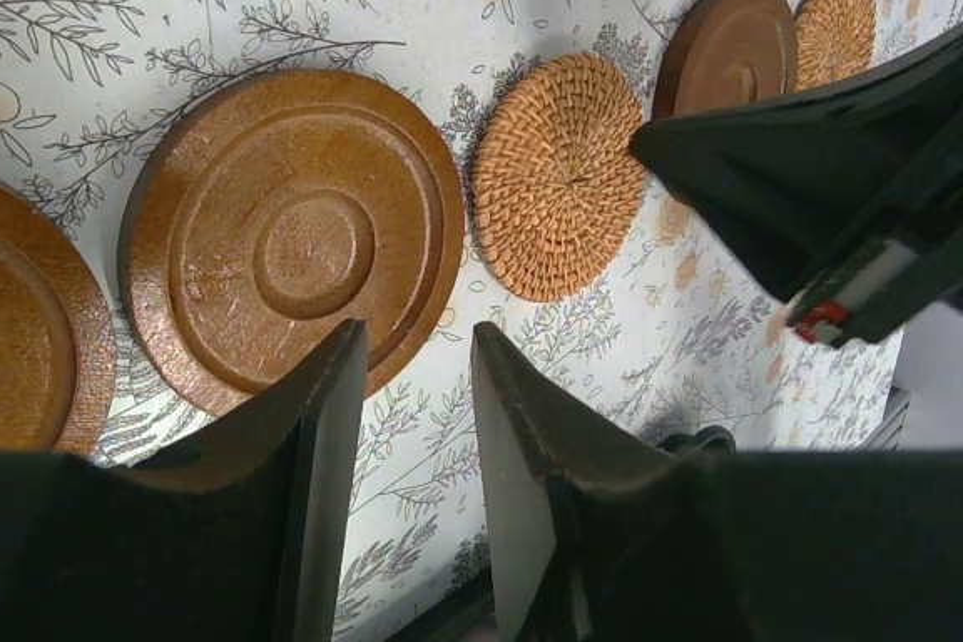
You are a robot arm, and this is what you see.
[INFO] estimated depth of the wooden coaster at x=296, y=208: 189 mm
[INFO] the woven coaster at x=555, y=178 offset from fingertips along pointing direction: 102 mm
[INFO] the brown ringed coaster at x=731, y=52 offset left or right of the fingertips: 143 mm to the right
[INFO] the brown ringed coaster at x=731, y=52 along-axis offset from fingertips: 180 mm
[INFO] the woven coaster at x=555, y=178 horizontal offset from tool tip: 52 mm to the right
